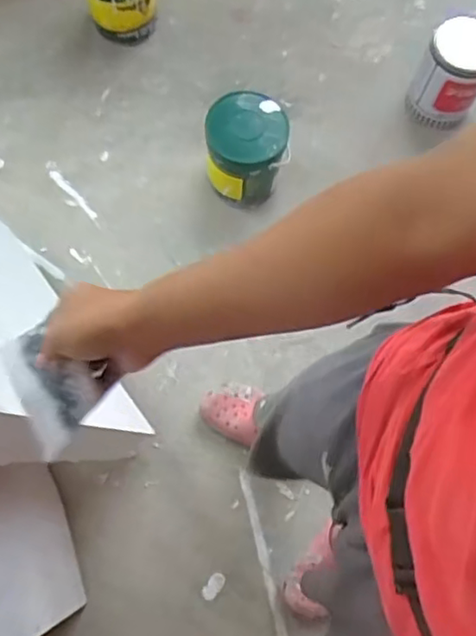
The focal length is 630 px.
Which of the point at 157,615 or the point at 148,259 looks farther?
the point at 148,259

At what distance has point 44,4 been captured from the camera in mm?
1754

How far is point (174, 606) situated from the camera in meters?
1.226

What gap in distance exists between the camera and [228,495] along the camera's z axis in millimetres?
1275

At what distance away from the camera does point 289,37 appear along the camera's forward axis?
5.583 ft

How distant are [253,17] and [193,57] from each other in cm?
19.6

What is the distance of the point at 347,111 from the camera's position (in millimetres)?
1643

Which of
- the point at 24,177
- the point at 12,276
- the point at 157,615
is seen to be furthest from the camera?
the point at 24,177

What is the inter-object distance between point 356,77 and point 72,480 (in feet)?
4.146

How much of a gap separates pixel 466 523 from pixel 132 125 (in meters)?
1.466

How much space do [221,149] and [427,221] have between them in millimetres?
1015

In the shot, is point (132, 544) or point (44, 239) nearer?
point (132, 544)

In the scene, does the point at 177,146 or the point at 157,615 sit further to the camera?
the point at 177,146

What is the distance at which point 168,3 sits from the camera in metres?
1.757

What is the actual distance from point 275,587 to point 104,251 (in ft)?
2.676

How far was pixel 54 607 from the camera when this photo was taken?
2.998ft

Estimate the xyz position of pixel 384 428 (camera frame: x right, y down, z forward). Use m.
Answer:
(0.108, 0.081, 0.459)

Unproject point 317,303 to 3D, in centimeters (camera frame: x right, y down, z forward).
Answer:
(5.5, -1.0, 42.9)

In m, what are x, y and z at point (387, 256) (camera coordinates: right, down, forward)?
(0.093, -0.038, 0.387)

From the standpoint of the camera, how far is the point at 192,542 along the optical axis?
4.125ft

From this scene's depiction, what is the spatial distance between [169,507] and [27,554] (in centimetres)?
44.1

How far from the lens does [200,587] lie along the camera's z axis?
1242mm

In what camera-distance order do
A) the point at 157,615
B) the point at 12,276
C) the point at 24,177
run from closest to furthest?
the point at 157,615, the point at 12,276, the point at 24,177
